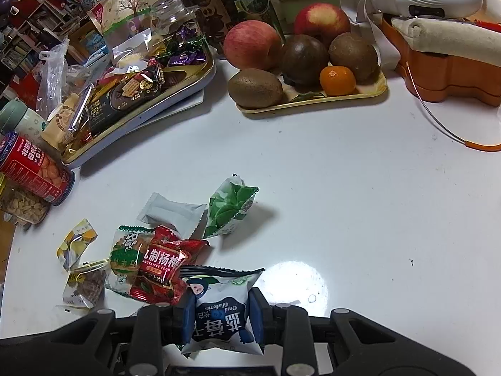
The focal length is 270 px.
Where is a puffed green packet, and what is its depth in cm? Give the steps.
Pixel: (230, 202)
Edges: (209, 237), (243, 181)
Apparent size = √((243 - 209)² + (237 - 181)²) = 66 px
Actual size ≈ 5.8 cm
Distance from the camera = focal length × actual size / apparent size = 270 × 5.8 / 66 = 23.7 cm
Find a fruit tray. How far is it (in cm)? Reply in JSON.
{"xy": [293, 99], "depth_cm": 27.8}
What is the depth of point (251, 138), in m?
0.295
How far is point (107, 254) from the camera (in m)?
0.321
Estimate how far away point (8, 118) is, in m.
0.325
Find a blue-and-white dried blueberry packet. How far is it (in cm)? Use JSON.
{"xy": [220, 290], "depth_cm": 13.0}
